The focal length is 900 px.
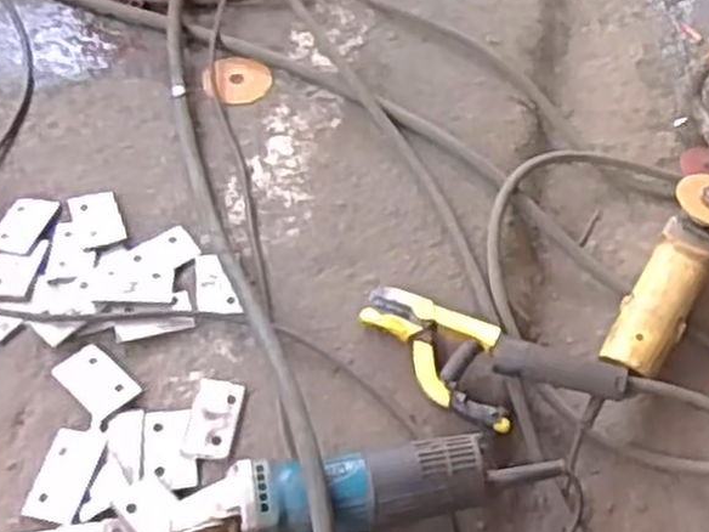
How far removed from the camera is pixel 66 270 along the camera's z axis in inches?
34.65

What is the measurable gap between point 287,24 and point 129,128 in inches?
8.92

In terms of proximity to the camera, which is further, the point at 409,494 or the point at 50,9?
the point at 50,9

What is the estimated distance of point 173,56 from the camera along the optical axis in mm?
1035

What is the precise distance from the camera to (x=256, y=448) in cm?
80.3

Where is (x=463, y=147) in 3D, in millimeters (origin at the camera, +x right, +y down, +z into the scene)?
(121, -131, 990)

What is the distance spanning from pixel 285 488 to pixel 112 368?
21.6 centimetres

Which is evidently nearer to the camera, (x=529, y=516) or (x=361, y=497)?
(x=361, y=497)

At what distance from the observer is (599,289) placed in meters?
0.960

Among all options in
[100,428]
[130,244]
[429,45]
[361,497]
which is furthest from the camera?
[429,45]

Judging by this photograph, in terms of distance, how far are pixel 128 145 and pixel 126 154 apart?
0.014 m

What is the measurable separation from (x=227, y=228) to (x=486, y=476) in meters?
0.358

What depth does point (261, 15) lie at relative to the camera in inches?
43.01

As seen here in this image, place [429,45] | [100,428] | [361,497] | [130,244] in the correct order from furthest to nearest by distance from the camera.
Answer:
[429,45]
[130,244]
[100,428]
[361,497]

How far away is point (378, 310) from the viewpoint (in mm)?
848

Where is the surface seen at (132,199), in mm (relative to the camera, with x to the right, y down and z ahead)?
(-216, -67, 941)

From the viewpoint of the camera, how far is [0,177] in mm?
961

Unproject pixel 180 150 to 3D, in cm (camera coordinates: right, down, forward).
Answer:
(-17.8, -12.2, 97.7)

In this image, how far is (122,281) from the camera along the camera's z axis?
0.875 meters

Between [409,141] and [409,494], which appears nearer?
[409,494]

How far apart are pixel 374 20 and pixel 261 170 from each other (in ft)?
0.916

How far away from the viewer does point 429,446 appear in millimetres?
739

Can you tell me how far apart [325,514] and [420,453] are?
0.091 m
